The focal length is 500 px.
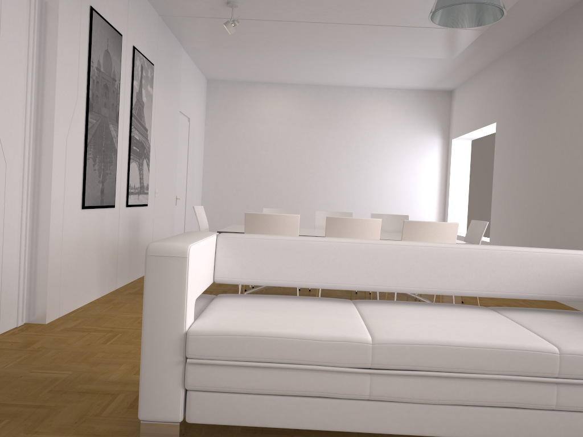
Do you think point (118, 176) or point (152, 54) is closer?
point (118, 176)

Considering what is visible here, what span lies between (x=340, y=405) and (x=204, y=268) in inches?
33.9

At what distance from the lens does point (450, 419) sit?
2039mm

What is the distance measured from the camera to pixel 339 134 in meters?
10.7

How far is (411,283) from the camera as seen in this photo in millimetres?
2638

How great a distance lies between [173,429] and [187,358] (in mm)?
288

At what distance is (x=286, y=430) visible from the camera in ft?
7.57

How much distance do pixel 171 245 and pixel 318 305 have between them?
873mm

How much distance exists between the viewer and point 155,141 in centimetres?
659

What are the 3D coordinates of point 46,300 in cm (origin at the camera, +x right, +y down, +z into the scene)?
(-189, 71, 389)

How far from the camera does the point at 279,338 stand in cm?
203

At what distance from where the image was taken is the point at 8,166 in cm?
357

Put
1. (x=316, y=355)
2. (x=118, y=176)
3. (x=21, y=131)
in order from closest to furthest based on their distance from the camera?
(x=316, y=355) < (x=21, y=131) < (x=118, y=176)

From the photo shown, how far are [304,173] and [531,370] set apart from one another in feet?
29.0

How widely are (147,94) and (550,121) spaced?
16.4 feet

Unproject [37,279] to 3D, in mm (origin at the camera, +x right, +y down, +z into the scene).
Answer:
(-1961, 554, 3894)

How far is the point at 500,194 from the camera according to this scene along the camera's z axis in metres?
7.80

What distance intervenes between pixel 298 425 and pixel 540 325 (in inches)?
48.4

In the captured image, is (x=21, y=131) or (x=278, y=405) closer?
(x=278, y=405)

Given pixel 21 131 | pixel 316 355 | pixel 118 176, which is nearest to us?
pixel 316 355

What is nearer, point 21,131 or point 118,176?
point 21,131

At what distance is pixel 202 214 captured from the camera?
18.0 ft

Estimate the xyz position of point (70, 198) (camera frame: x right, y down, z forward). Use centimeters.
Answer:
(-184, -8, 420)
